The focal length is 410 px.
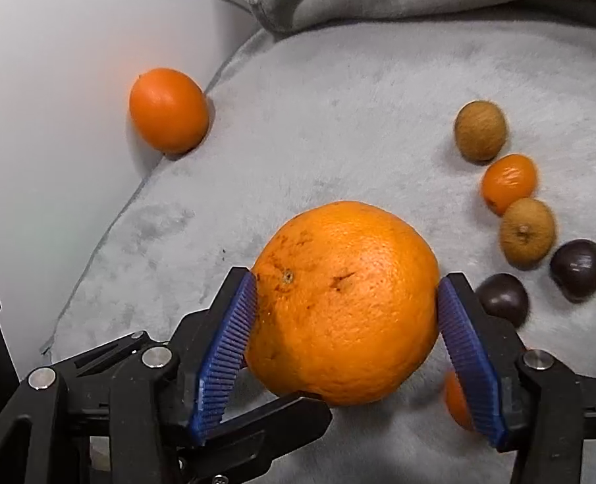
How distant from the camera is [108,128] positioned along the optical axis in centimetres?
33.2

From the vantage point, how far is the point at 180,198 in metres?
0.309

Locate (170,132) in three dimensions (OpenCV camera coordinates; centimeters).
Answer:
(-10.6, -8.7, 31.4)

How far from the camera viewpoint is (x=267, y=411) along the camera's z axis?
0.111m

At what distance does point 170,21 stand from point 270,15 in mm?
99

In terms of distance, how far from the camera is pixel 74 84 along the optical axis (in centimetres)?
29.2

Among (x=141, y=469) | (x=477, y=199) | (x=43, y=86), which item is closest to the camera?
(x=141, y=469)

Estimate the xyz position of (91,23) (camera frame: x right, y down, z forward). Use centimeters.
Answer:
(-18.2, -17.5, 27.7)

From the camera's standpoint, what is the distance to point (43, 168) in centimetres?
30.3

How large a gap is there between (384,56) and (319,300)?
20.2cm

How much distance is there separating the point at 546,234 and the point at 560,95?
0.088m

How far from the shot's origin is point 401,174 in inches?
8.23

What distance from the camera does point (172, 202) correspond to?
31.3 centimetres

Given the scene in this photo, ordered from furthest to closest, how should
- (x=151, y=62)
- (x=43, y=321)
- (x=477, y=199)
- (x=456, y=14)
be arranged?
(x=43, y=321)
(x=151, y=62)
(x=456, y=14)
(x=477, y=199)

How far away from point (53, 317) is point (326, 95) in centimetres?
34.4

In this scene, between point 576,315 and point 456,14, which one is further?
point 456,14

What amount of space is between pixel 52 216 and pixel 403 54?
0.327m

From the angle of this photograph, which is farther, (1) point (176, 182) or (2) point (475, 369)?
(1) point (176, 182)

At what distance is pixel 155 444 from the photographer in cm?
6.0

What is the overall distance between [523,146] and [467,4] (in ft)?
0.358

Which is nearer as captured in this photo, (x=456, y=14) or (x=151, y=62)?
(x=456, y=14)

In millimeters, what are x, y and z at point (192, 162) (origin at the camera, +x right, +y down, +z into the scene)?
(-88, -63, 324)

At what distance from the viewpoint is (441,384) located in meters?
0.157
